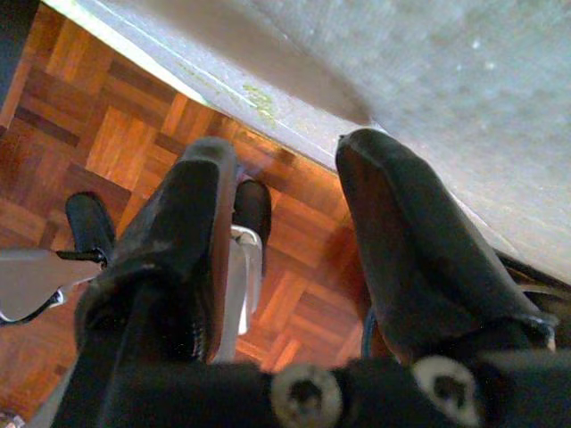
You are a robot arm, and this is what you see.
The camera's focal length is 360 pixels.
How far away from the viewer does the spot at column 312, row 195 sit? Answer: 680 mm.
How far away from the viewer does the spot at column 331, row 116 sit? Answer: 117 mm.
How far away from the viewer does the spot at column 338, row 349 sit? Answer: 737 mm.
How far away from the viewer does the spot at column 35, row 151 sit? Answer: 683 mm.
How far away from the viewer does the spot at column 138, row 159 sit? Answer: 679 mm.
